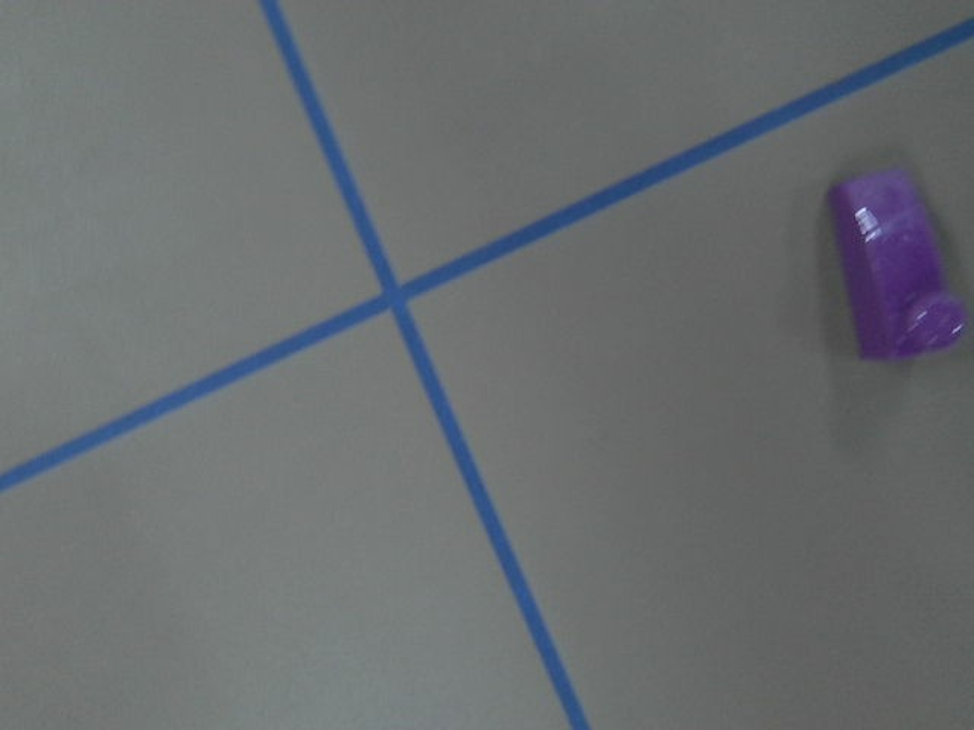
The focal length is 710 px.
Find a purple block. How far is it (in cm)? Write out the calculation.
Location: (907, 315)
Opposite edges: (879, 174), (917, 354)
Size in the image = sqrt((917 - 879)**2 + (354 - 174)**2) = 184 px
Actual size ~ 9.4 cm
Depth = focal length * actual size / size in the image = 710 * 9.4 / 184 = 36.3 cm
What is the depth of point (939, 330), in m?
0.343
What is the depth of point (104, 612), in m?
0.425
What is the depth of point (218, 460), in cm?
41.7
